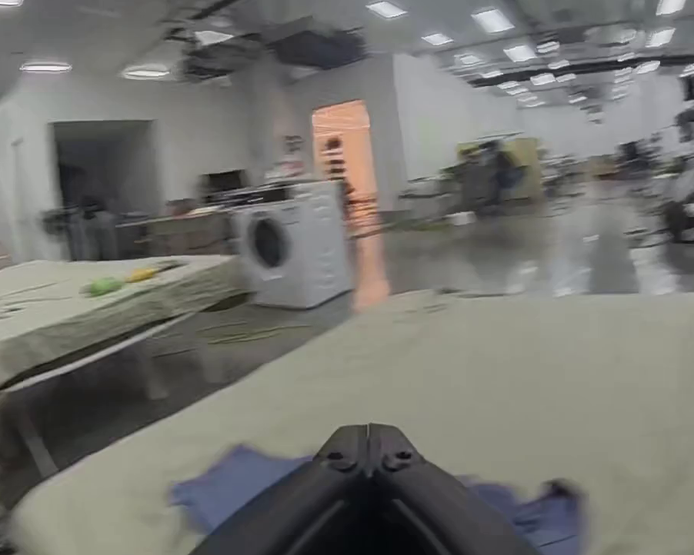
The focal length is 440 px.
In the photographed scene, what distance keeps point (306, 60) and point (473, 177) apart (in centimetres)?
368.5

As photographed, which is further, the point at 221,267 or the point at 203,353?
the point at 203,353

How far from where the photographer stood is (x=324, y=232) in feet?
9.999

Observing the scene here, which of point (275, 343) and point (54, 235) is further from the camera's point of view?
point (54, 235)

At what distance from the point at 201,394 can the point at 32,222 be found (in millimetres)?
5549

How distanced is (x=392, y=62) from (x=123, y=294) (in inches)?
278.41

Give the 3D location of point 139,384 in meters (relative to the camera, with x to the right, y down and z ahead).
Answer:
(-1.028, 0.545, 1.992)

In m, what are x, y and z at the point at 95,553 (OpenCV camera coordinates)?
(-0.274, 0.305, 0.367)

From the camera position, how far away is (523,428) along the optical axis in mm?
536

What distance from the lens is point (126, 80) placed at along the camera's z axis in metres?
6.366

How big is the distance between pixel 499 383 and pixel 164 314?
1171mm

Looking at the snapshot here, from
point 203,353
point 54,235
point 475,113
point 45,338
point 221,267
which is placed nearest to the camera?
point 45,338

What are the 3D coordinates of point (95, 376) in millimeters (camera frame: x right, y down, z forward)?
(-1370, 559, 2117)

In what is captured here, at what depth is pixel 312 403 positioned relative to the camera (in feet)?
2.320

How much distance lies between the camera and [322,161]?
26.340ft

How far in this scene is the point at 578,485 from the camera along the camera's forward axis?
401mm

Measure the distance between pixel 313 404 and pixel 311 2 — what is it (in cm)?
887.0

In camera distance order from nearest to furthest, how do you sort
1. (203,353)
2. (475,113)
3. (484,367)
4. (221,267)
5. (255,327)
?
(484,367)
(221,267)
(203,353)
(255,327)
(475,113)

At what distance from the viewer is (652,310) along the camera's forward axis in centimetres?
84.3

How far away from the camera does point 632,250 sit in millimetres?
3482

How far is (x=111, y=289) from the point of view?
1387mm

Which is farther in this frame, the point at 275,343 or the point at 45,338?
the point at 275,343

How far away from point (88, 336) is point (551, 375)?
47.62 inches
